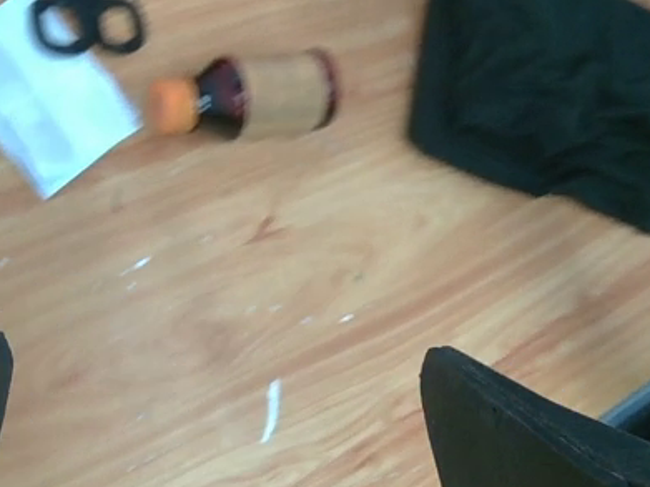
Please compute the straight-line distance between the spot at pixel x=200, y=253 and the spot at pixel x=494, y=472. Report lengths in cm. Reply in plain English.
The Euclidean distance from the spot at pixel x=200, y=253 to the spot at pixel x=494, y=472 measures 28.8 cm.
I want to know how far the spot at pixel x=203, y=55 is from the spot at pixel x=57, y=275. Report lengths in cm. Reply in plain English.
The actual distance between the spot at pixel x=203, y=55 and the spot at pixel x=57, y=275 is close to 15.2 cm.
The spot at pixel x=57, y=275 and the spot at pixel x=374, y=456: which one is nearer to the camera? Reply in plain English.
Of the two, the spot at pixel x=57, y=275 and the spot at pixel x=374, y=456, the one nearest the camera is the spot at pixel x=57, y=275.
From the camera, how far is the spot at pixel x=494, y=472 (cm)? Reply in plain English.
The spot at pixel x=494, y=472 has a depth from the camera of 11.3 cm.
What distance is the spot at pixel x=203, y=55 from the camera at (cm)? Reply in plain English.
Measured from the camera, the spot at pixel x=203, y=55 is 40.6 cm away.
